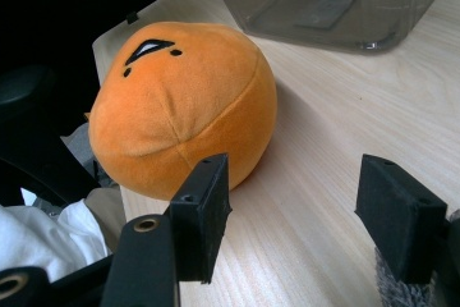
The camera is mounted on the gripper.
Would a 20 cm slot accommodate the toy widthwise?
Yes
